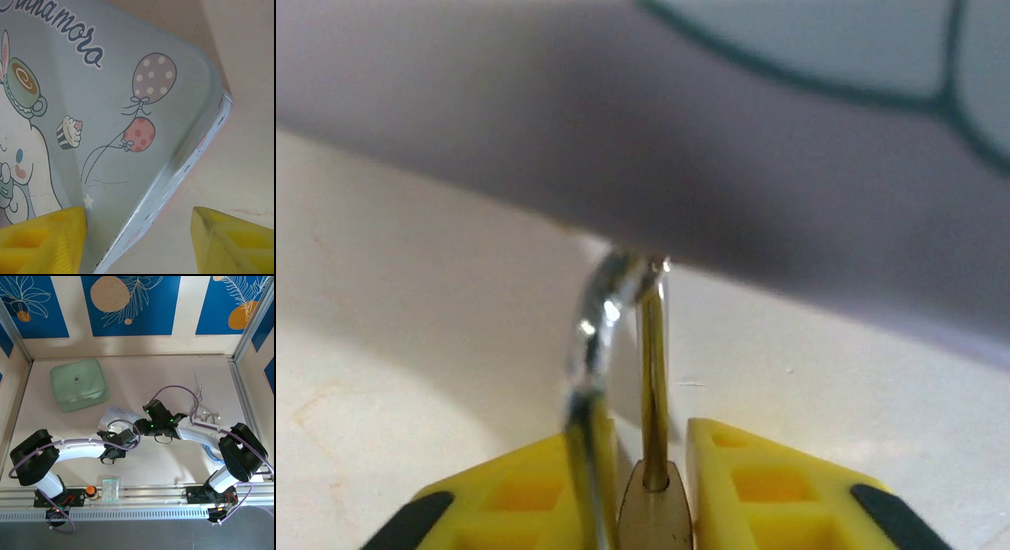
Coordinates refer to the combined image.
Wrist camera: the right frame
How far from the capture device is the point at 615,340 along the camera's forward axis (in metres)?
0.09

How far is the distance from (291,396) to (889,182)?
13.6 centimetres

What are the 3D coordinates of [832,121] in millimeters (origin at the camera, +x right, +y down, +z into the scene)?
(37, -30, 87)

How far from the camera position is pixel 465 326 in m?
0.10

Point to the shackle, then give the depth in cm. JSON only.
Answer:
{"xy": [588, 345], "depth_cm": 9.6}

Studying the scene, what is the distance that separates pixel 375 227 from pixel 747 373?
86 mm

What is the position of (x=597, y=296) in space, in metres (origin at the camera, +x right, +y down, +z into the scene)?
(-0.010, 0.005, 0.095)

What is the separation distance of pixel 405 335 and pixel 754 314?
0.08m

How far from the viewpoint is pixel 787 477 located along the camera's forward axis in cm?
7.1

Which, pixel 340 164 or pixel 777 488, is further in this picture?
pixel 340 164

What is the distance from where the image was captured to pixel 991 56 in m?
0.09

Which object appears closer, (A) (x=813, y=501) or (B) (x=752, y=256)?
(A) (x=813, y=501)

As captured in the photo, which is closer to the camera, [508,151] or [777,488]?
[777,488]

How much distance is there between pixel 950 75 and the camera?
8.6 cm

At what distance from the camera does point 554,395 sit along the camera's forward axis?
9.8 centimetres

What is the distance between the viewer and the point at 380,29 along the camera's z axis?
9.3cm

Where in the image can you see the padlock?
[652, 521]

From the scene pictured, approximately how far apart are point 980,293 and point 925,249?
0.02 metres

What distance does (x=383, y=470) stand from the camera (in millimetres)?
101
